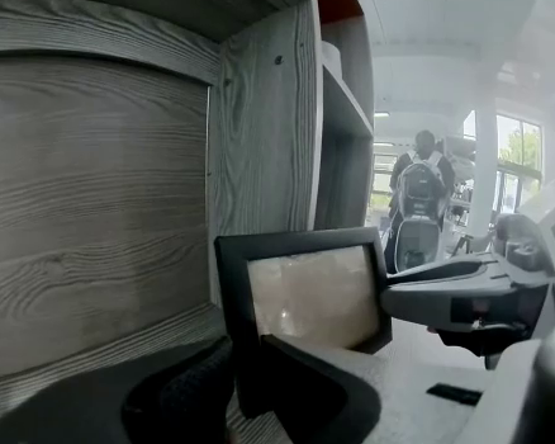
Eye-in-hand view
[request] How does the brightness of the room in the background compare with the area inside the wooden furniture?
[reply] The background room is bright and washed out, while the inside of the furniture is darker.
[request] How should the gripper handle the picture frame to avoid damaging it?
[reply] Grip it firmly but gently by its border, without pressing on the shiny front panel.
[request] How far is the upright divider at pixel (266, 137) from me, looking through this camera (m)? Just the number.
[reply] 0.161
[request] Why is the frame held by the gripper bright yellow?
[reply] The frame isn't bright yellow; it is black.
